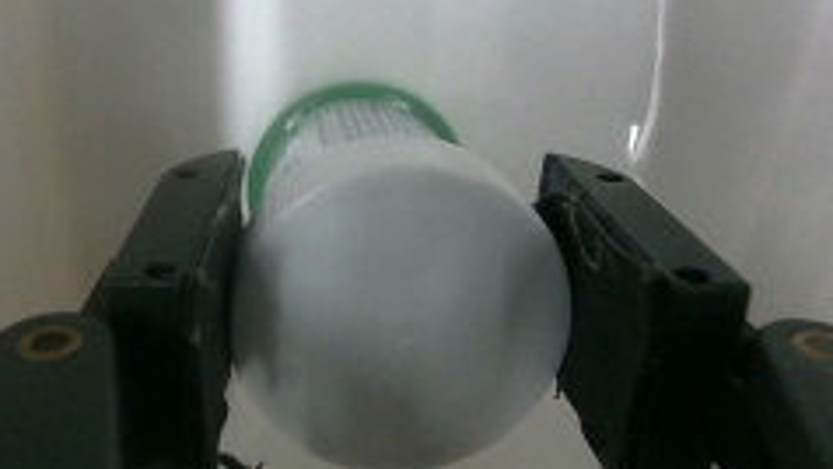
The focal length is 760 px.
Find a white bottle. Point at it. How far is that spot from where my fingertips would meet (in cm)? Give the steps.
Where the fingertips would meet: at (374, 225), depth ≈ 11.2 cm
White bottle: at (390, 320), depth ≈ 8.5 cm
Forward = object depth − fingertip depth = 8.5 − 11.2 = -2.7 cm
Right of the fingertips ≈ 0.0 cm
Down from the fingertips ≈ 0.9 cm
Distance = √(forward² + right² + down²) = √((-2.7)² + 0.0² + 0.9²) = 2.8 cm
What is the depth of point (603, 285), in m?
0.08
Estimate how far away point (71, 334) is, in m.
0.07
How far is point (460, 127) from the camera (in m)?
0.15
